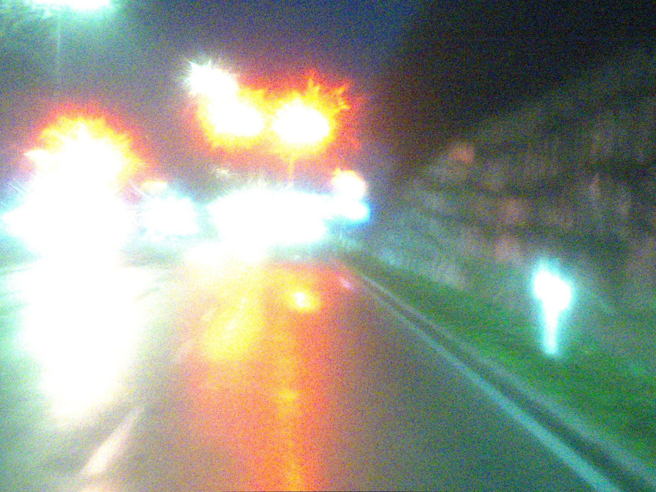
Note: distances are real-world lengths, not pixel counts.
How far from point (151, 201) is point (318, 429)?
225 feet

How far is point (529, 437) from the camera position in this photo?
1027 centimetres

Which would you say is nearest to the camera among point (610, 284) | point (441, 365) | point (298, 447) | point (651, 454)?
point (651, 454)

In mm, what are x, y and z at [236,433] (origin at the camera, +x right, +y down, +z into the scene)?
(-670, 1365, 10324)

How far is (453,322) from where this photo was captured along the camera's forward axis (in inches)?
797

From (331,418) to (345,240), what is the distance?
191ft

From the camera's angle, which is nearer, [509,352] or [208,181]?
[509,352]

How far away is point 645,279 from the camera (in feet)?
42.1

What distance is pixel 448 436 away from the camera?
32.9ft

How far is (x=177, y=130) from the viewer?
78198 millimetres

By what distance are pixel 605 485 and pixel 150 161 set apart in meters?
71.0

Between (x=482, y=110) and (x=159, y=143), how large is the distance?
99.2 feet

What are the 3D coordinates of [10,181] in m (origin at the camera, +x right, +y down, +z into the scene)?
(-6.59, -1.32, 29.10)

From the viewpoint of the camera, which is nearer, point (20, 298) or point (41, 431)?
point (41, 431)

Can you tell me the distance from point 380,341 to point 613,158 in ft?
15.3

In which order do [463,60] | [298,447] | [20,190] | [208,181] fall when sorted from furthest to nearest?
1. [208,181]
2. [463,60]
3. [20,190]
4. [298,447]

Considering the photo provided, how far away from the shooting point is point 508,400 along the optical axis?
12.3 metres

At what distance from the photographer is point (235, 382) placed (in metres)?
13.2

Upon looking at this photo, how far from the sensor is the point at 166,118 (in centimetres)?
7801

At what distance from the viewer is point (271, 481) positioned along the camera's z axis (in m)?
8.41

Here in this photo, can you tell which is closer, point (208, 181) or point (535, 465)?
point (535, 465)

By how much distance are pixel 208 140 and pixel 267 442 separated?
6935cm

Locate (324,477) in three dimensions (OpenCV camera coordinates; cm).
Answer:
(-2, 142, 864)
